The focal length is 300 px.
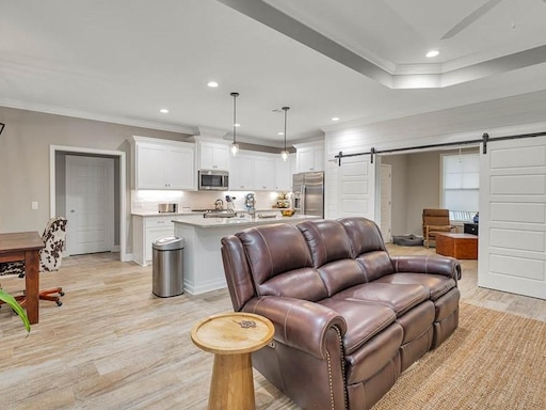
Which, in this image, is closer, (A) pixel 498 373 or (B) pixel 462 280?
(A) pixel 498 373

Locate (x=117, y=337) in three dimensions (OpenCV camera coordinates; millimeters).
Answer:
(-1438, 1226, 2737)

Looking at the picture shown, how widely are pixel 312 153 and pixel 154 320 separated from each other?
5.14m

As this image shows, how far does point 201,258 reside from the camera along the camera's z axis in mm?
3972

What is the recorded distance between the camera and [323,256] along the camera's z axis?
2.62 meters

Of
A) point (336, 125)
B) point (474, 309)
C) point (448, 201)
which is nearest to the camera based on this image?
point (474, 309)

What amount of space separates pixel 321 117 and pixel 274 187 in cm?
274

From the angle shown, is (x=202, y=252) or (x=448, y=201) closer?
(x=202, y=252)

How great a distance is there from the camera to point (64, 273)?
4.77 metres

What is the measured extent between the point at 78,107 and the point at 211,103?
2.31 metres

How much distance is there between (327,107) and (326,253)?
10.3 ft

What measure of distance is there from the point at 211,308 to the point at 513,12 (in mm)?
4111

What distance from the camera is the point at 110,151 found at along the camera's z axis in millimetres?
5573

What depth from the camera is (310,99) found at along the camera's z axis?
4615 millimetres

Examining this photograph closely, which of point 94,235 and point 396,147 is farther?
point 94,235

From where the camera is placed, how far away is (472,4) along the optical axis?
8.62 ft

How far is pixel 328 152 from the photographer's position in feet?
21.3

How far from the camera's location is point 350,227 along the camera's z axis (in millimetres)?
3125

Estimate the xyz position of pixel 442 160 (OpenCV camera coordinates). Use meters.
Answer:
(4.54, -1.20, 8.37)

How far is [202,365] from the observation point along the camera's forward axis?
2.35 metres

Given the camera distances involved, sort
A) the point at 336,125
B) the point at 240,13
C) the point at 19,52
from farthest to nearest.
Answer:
the point at 336,125 → the point at 19,52 → the point at 240,13

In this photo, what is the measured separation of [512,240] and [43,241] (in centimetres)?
582

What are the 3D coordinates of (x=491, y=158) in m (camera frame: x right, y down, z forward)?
(3.01, -0.65, 4.33)
